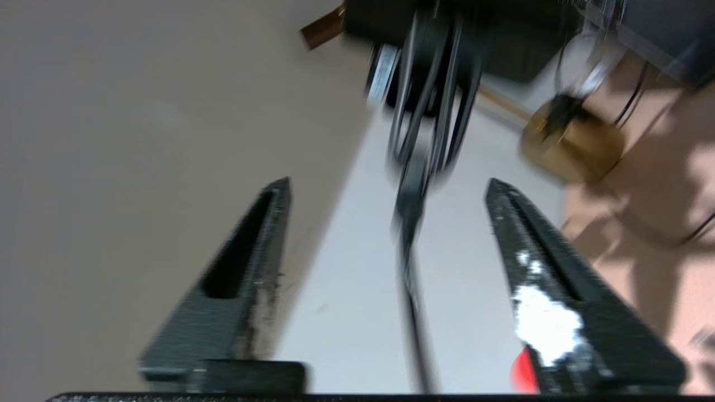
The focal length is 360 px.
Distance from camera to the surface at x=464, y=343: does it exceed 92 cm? No.
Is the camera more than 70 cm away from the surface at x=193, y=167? No.
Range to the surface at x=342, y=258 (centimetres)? 45.6 cm.
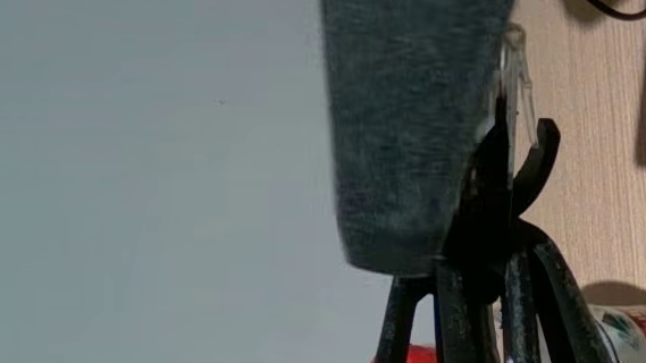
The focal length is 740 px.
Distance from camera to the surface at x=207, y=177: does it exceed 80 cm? No.
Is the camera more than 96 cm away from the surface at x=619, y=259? No.
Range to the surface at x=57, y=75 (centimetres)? 43.2 cm.
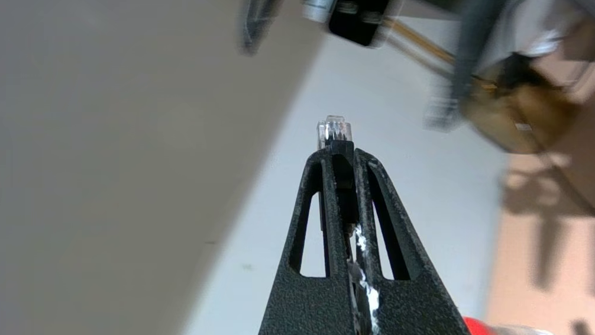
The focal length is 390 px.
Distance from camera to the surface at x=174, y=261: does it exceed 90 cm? No.
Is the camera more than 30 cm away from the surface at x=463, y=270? Yes.
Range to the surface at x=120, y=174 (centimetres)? 40.2 cm.
